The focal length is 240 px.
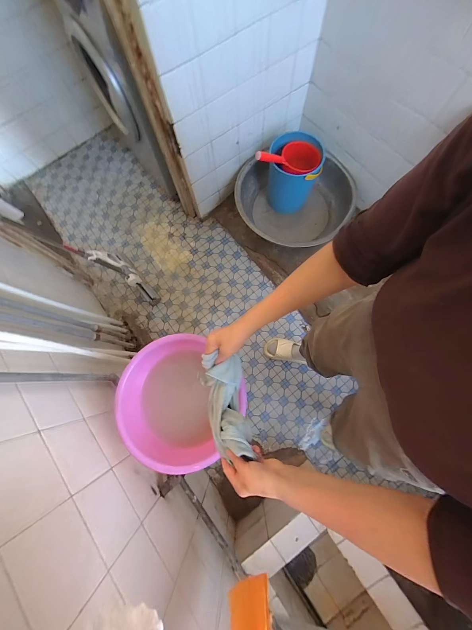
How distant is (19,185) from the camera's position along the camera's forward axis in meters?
1.604

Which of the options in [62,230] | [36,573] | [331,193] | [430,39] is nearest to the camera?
[36,573]

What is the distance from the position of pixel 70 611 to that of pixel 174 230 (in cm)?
152.1

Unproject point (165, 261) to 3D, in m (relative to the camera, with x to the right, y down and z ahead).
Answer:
(-0.435, -0.330, 1.468)

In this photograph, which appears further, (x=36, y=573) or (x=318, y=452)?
(x=318, y=452)

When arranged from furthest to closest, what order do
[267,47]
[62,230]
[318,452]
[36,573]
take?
1. [62,230]
2. [318,452]
3. [267,47]
4. [36,573]

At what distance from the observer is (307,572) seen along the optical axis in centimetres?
106.5

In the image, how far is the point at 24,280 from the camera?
878 mm

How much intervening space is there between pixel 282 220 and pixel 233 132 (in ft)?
1.672

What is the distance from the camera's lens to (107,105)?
4.110ft

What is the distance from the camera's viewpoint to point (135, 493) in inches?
25.75

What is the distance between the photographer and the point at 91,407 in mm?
730

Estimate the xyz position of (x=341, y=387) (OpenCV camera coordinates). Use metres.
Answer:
(0.546, 0.372, 1.233)

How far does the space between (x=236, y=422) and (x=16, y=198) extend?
2.005 meters

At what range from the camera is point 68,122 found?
1500 millimetres

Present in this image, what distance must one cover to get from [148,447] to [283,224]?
50.66 inches

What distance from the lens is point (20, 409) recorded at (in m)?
0.520

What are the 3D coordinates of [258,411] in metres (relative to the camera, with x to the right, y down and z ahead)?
(0.118, 0.498, 1.238)

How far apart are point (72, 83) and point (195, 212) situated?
931 mm

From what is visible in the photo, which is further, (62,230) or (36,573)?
(62,230)

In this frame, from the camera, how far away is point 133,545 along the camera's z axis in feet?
1.837

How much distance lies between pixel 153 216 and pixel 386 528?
1693mm
